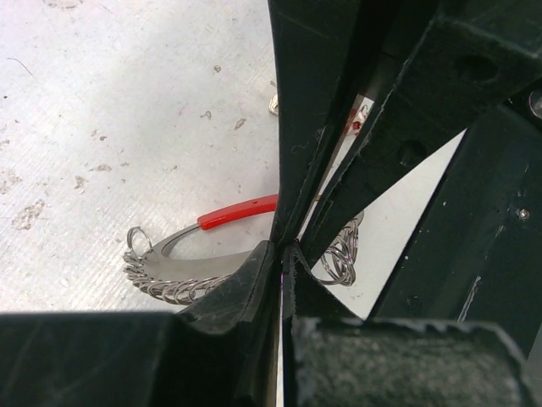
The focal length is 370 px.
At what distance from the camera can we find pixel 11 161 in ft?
0.781

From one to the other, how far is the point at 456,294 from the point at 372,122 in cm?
23.9

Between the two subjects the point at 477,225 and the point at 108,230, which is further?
the point at 477,225

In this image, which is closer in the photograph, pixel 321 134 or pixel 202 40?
pixel 321 134

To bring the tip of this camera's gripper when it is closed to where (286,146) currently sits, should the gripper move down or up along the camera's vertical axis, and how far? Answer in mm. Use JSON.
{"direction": "up", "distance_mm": 37}

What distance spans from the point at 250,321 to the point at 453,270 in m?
0.261

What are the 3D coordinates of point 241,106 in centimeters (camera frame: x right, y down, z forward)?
(-2.1, -7.1, 27.3)

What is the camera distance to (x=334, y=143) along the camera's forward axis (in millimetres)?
110

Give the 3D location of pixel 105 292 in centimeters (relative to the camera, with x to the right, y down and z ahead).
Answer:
(-10.3, 5.6, 23.5)

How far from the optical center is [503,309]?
0.932ft

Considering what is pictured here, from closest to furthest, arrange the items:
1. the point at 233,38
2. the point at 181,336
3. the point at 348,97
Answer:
the point at 181,336
the point at 348,97
the point at 233,38

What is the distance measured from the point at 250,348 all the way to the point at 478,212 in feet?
0.948

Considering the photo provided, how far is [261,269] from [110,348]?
7.9 centimetres

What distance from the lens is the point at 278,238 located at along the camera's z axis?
14.5 cm

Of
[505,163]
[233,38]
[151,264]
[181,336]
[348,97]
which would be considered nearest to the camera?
[181,336]

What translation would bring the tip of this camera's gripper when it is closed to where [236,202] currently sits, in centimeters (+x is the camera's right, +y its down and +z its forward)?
(-2.8, -2.0, 11.1)

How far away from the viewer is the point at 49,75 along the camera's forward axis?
0.251m

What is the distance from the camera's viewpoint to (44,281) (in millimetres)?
230

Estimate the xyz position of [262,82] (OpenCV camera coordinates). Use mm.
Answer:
(-6, -91, 279)

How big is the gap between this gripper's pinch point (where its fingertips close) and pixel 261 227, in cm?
11.2

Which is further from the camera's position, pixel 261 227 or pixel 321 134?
pixel 261 227

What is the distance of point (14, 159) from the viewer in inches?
9.39

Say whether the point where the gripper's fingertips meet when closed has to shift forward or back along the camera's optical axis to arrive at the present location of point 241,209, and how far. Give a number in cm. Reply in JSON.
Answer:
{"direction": "forward", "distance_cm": 10.7}

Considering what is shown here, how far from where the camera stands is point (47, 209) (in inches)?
9.33

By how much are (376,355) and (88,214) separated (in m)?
0.245

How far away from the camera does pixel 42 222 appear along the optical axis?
23.5 centimetres

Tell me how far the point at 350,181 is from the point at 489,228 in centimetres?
24.4
